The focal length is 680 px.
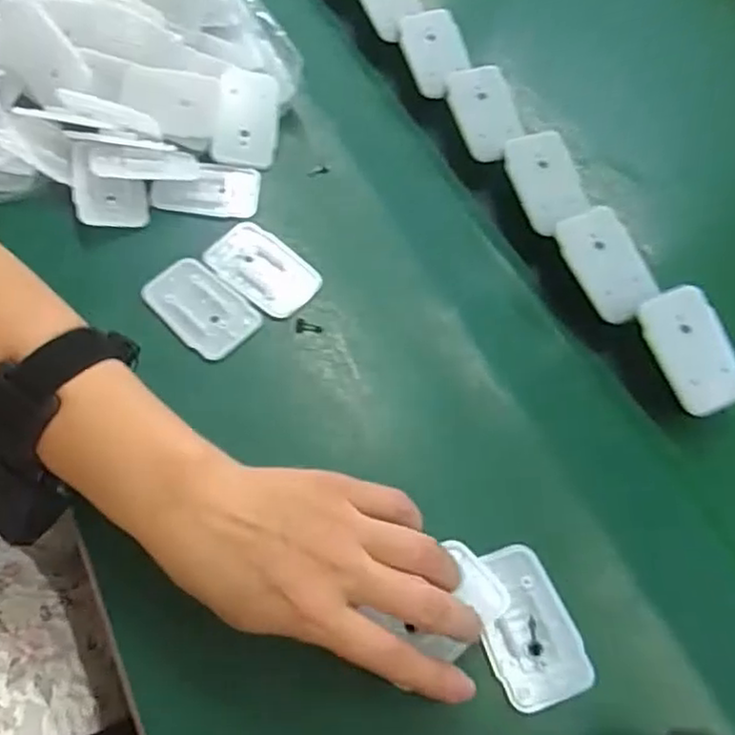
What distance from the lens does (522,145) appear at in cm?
44.4

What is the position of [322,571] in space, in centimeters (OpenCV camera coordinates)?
(-1.9, 8.3, 27.7)

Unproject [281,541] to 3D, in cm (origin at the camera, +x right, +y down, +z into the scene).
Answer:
(-3.7, 7.2, 28.2)

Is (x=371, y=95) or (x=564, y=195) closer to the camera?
(x=564, y=195)

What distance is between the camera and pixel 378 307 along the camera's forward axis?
0.42 metres

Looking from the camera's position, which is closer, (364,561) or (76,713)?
(364,561)

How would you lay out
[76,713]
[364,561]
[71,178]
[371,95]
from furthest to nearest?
[371,95], [71,178], [76,713], [364,561]

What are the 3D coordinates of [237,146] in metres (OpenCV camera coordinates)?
(-0.089, -0.150, 0.450)

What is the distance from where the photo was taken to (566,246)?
1.367 ft

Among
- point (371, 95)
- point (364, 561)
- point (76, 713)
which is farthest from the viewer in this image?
point (371, 95)

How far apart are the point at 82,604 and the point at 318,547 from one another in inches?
7.47

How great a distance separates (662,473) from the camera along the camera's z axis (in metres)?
0.43

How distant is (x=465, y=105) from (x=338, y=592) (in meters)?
0.34

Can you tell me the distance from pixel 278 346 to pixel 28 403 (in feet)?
0.50

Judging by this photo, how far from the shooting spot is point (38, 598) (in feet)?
1.19

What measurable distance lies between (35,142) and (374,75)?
0.26m

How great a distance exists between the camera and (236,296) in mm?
404

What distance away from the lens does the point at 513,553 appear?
1.169 feet

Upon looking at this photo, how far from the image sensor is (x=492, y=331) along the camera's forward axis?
42.6 centimetres

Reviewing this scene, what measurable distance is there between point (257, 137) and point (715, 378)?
0.32m

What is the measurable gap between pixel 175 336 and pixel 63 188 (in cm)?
13.1

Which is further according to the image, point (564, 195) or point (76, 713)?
point (564, 195)

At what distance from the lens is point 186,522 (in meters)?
0.28
